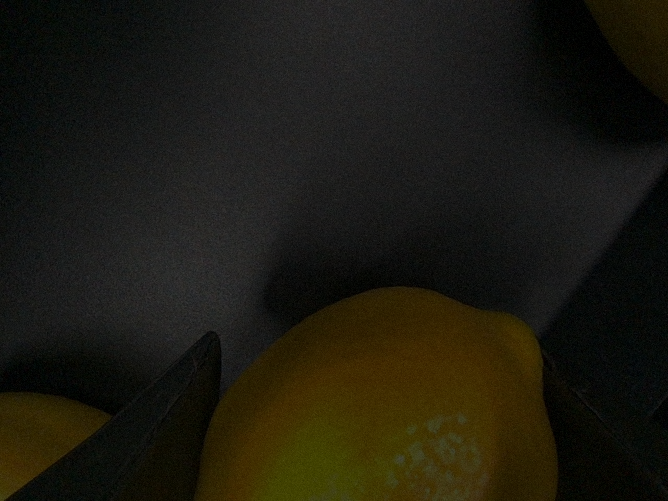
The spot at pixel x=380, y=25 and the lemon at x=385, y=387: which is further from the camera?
the spot at pixel x=380, y=25
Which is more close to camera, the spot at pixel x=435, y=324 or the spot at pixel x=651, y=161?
the spot at pixel x=435, y=324
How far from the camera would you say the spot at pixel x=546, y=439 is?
7.3 cm
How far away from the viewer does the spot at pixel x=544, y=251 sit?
10.8 cm
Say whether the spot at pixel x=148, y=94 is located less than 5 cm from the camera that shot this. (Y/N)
N
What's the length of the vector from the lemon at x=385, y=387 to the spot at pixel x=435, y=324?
1.6 cm
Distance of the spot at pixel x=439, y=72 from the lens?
9.8 cm
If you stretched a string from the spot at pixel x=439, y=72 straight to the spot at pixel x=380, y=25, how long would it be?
1.8 cm
